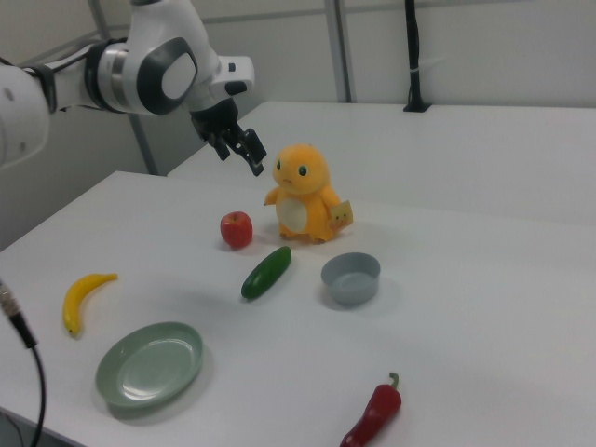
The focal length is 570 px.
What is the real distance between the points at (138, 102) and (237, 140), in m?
0.222
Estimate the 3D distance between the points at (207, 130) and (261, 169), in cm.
12.4
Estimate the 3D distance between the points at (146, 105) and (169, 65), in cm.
6.2
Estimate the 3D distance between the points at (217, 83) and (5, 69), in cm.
32.8
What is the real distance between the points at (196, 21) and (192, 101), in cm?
12.2
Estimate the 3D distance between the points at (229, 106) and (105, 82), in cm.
21.0
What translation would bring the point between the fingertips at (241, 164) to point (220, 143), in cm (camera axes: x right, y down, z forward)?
-4.0, -3.8, 0.0
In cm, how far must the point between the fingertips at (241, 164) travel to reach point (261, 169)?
5.6
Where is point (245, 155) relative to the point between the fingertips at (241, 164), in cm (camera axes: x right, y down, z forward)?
1.4, -0.8, -7.2
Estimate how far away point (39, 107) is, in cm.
60.5
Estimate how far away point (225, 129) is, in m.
0.944
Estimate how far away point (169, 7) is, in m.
0.767
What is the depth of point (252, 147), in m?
0.944
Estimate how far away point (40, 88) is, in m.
0.622
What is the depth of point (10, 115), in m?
0.573
